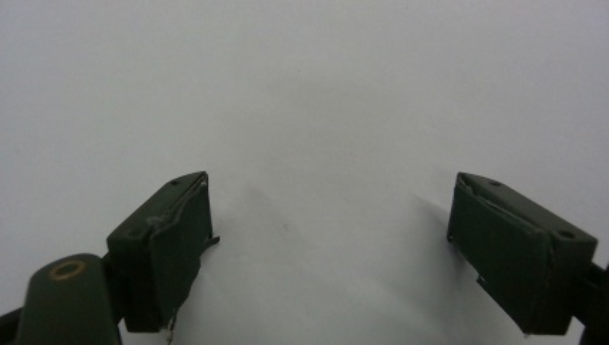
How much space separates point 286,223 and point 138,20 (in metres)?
0.133

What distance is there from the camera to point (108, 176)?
116 millimetres

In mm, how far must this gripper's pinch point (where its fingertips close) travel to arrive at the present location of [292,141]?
26

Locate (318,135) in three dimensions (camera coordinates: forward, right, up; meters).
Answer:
(0.126, 0.006, 0.015)

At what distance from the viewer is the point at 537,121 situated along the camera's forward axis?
0.130 metres

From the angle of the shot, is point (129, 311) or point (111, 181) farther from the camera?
point (111, 181)

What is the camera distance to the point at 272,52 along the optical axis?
14.8 cm

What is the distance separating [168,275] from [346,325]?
0.184 ft

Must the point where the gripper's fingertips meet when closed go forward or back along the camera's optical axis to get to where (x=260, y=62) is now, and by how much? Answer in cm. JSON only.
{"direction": "forward", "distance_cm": 3.2}

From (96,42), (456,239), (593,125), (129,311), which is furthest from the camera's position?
(96,42)

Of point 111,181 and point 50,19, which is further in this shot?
point 50,19

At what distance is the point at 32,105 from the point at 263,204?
0.111 m

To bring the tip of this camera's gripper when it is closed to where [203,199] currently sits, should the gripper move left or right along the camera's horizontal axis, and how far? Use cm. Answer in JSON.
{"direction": "left", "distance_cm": 3.6}

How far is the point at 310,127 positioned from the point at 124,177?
0.074 metres

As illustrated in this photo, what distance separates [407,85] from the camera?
0.139 metres

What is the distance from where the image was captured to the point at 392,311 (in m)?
0.096

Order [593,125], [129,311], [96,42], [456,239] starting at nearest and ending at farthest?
[129,311]
[456,239]
[593,125]
[96,42]

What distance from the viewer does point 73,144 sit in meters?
0.123

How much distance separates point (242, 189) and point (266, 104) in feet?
0.132

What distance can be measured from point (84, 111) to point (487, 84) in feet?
0.578

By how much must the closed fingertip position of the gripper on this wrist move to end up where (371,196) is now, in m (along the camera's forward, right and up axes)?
(0.001, 0.016, -0.002)

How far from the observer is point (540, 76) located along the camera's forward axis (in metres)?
0.142

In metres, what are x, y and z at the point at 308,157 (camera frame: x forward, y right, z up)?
(0.121, 0.002, 0.006)

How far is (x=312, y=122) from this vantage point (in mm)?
128

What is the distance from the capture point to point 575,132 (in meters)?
0.128

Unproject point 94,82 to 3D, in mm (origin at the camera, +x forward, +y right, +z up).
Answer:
(138, -94, 40)

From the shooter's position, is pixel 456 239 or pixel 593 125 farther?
pixel 593 125
